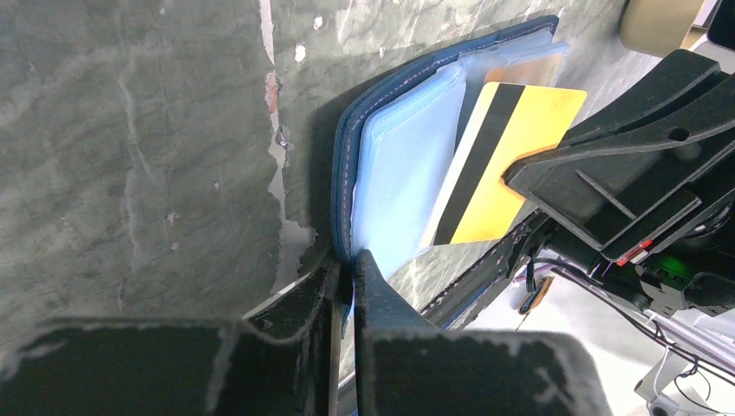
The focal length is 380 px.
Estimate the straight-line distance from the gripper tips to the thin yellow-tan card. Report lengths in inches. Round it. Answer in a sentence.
It's 3 inches.
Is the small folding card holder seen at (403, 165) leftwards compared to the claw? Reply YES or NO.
NO
